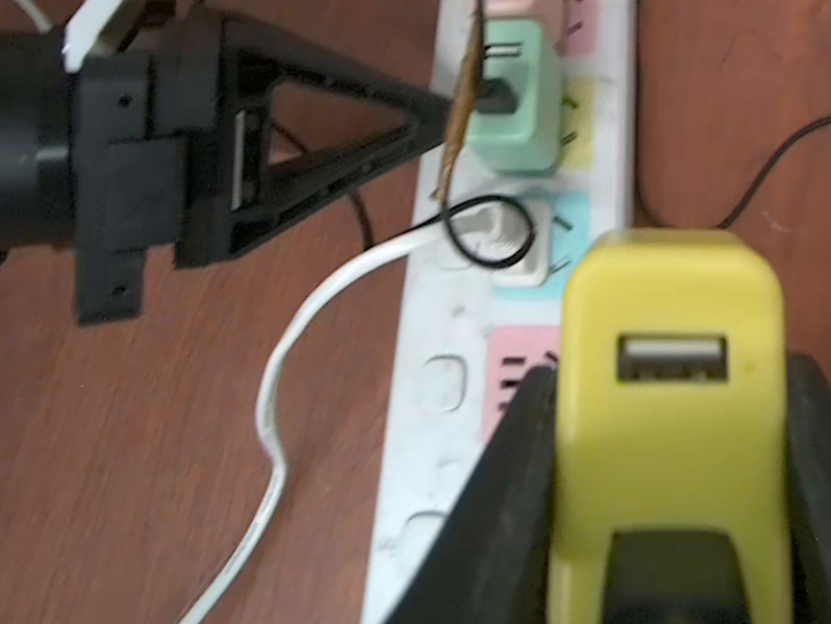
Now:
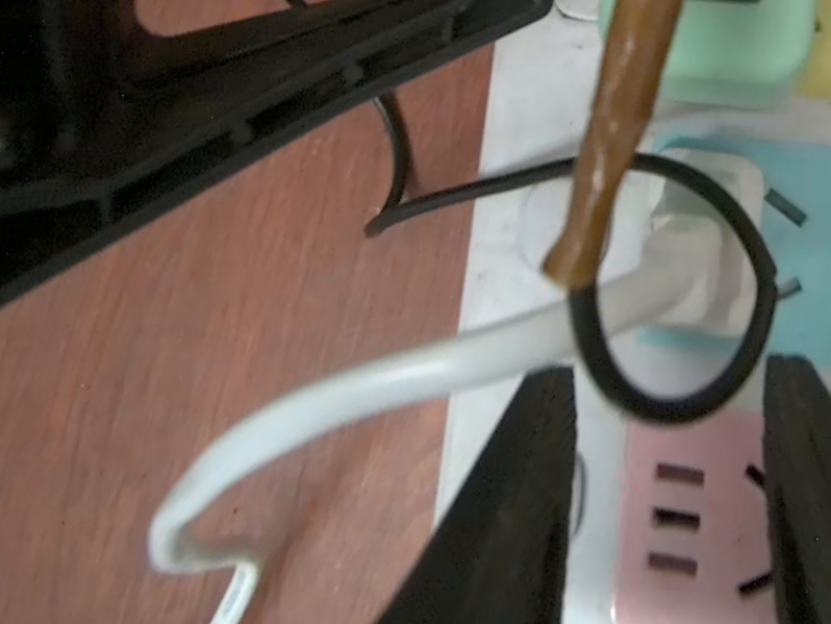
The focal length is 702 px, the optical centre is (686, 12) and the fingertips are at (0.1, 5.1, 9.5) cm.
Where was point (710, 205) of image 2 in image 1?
[514, 207]
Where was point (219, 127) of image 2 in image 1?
[315, 190]
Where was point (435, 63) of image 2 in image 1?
[397, 164]
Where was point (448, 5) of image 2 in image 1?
[405, 137]
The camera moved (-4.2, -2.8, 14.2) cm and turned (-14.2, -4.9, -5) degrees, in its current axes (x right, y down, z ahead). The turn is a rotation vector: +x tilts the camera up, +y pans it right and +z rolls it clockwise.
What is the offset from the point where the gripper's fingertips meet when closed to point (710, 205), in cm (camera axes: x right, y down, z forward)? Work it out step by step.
In image 1: (514, 207)
Lens distortion: small, but non-square pixels can throw off triangulation
Depth by eye ~ 10.9 cm
Right of the camera ~ 0.4 cm
Down from the camera ~ 2.8 cm
Offset = (right, down, depth) - fingertips = (0.4, 2.8, 10.9) - (0.1, 5.1, 9.5) = (0.3, -2.3, 1.4) cm
Would the fingertips close on that exact spot? no
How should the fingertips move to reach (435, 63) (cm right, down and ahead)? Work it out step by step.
In image 1: (397, 164)
Lens distortion: small, but non-square pixels can throw off triangulation
Depth by eye ~ 10.8 cm
Right of the camera = (x - centre x) * depth / focal length = (435 - 686) * 10.8 / 702 = -3.9 cm
Down from the camera = (y - centre y) * depth / focal length = (63 - 12) * 10.8 / 702 = 0.8 cm
Offset = (right, down, depth) - fingertips = (-3.9, 0.8, 10.8) - (0.1, 5.1, 9.5) = (-4.0, -4.3, 1.3) cm
Would the fingertips close on that exact spot? no
